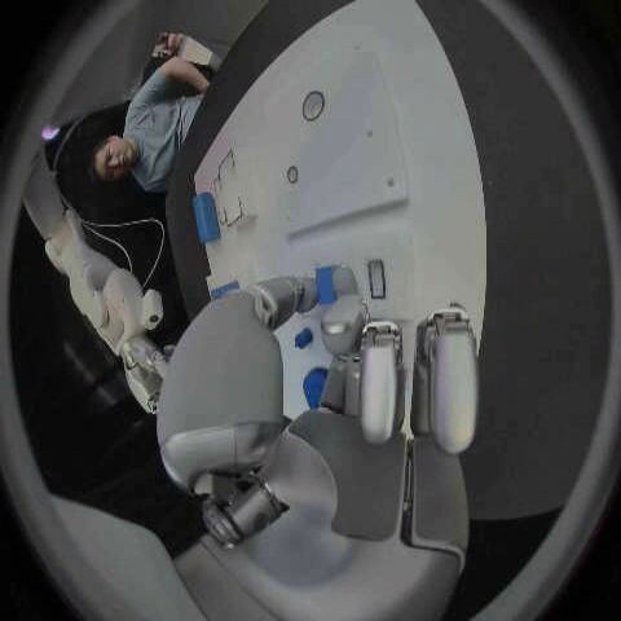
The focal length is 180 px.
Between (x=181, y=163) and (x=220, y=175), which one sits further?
(x=181, y=163)

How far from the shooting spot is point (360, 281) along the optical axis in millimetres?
137

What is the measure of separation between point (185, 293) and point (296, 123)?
55.5 centimetres

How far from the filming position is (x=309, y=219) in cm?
14.6

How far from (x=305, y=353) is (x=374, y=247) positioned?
13.2cm

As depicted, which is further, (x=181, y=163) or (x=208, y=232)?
(x=181, y=163)

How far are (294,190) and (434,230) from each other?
0.392 feet

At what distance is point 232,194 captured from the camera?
0.597ft

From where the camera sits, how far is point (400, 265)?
11.7 cm

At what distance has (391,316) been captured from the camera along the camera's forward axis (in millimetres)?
130

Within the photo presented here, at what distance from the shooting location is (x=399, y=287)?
12.2 cm

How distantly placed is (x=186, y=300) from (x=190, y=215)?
11.02 inches

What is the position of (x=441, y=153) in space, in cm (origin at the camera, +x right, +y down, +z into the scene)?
(8.5, -8.4, 8.1)

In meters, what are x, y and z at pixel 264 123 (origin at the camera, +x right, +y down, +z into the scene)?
(-0.053, -0.162, 0.145)

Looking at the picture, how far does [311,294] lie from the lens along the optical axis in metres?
0.134

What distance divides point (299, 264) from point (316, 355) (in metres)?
0.086

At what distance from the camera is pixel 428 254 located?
107mm

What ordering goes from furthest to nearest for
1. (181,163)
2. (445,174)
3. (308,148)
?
(181,163)
(308,148)
(445,174)

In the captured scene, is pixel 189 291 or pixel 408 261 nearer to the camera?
pixel 408 261

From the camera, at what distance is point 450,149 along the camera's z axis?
0.076m

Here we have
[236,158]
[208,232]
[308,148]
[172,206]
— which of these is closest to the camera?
[308,148]

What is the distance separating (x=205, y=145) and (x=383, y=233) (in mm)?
327

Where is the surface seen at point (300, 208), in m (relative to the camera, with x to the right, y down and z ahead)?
(-0.012, -0.074, 0.149)
